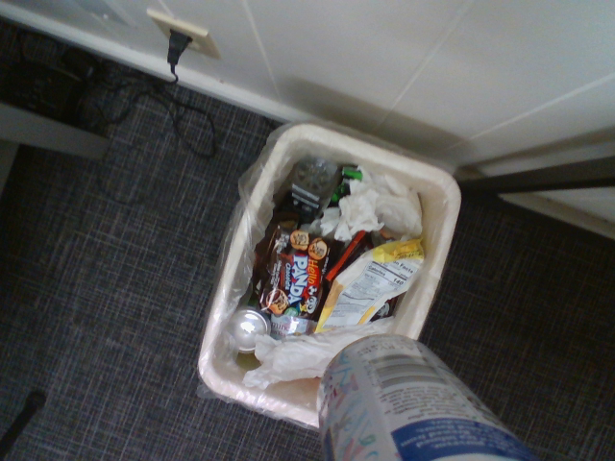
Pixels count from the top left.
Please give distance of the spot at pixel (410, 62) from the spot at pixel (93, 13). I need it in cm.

Roughly 49.4 cm.

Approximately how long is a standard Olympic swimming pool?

A standard Olympic swimming pool is 50 metres long.

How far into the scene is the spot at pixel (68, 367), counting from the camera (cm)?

The spot at pixel (68, 367) sits about 104.5 cm away.

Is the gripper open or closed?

No gripper fingers or jaws are visible, so this cannot be determined from the photo.

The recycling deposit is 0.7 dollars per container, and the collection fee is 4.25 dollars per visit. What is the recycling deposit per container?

0.7 dollars

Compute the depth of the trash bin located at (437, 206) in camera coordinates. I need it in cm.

Maybe 66.2 cm.

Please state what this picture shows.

The picture shows a pale, plastic-lined trash bin containing wrappers, crumpled tissues and other waste, with a can in the foreground.

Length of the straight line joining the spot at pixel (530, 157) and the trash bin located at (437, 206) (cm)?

That's roughly 11.6 cm.

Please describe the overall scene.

A lined, off-white bin stands on a dark carpet beside a pale wall and holds snack packaging, tissues and other refuse. A printed can enters the view from the bottom edge. A black plug is inserted in a wall outlet at the upper left, with dark cables lying on the floor nearby.

